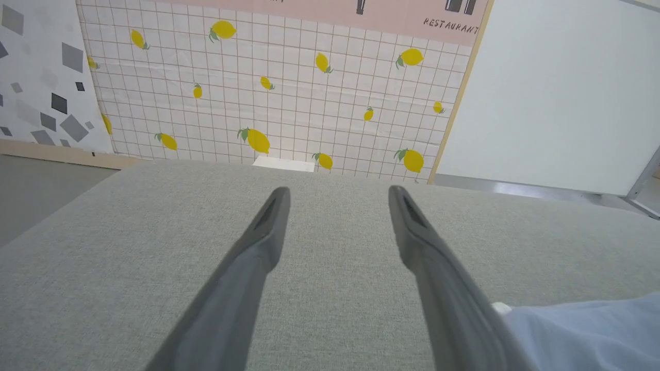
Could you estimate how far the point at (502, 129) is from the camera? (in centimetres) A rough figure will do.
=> 109
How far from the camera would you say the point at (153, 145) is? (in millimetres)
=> 979
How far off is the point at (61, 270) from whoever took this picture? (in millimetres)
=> 230
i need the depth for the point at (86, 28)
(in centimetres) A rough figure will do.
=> 76
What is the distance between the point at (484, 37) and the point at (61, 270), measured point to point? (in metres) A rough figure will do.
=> 1.24
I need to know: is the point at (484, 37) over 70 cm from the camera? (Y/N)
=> Y
